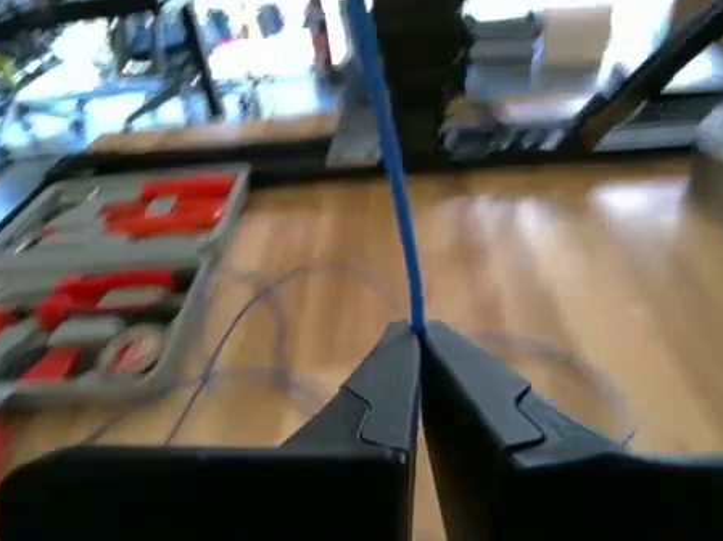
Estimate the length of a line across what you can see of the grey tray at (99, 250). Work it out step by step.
Actual span ≈ 21.5 cm
Edges: (3, 230), (240, 209)
Apparent span = √((240 − 3)² + (230 − 209)²) = 238 px
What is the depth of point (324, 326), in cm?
35.2
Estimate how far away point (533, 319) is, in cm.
33.4
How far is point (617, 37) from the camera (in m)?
3.02
